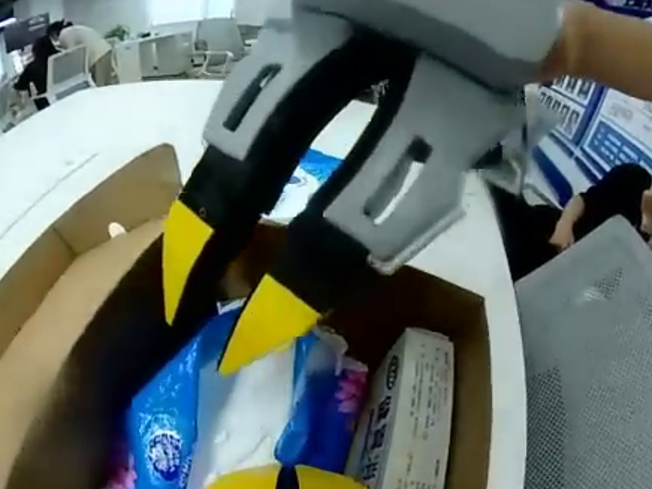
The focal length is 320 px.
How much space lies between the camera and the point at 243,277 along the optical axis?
0.159 meters

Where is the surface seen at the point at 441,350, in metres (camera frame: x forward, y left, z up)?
(0.140, -0.058, -0.049)

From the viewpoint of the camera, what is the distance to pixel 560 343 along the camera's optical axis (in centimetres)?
23.1

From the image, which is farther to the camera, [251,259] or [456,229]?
[456,229]

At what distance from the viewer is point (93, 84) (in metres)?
1.942

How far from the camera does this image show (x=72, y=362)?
0.078m

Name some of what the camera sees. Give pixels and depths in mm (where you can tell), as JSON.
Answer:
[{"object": "open cardboard shoe box", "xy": [20, 423]}, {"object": "white printed carton", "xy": [410, 423], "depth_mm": 110}, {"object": "grey mesh chair", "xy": [619, 423]}]

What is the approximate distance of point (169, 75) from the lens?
11.483ft

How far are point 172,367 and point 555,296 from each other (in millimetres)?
333

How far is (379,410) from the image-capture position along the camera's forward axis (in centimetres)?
13.0

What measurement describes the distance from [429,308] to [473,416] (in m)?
0.055

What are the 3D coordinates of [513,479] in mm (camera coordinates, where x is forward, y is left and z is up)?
(146, -141, -150)

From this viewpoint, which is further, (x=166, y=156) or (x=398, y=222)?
(x=166, y=156)

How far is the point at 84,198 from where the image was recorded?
0.171 meters

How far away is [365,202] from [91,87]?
10.047 ft

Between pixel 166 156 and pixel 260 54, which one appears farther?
pixel 166 156

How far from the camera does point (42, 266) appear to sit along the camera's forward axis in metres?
0.173

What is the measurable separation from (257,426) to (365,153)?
10.5cm
